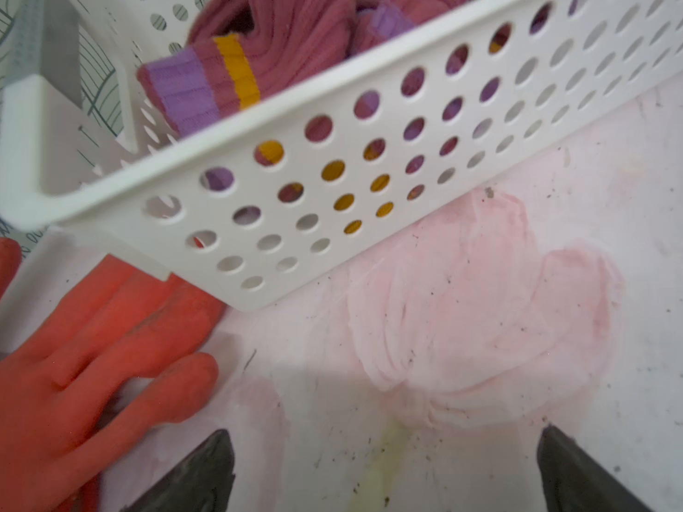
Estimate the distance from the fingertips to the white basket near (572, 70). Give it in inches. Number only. 5.6
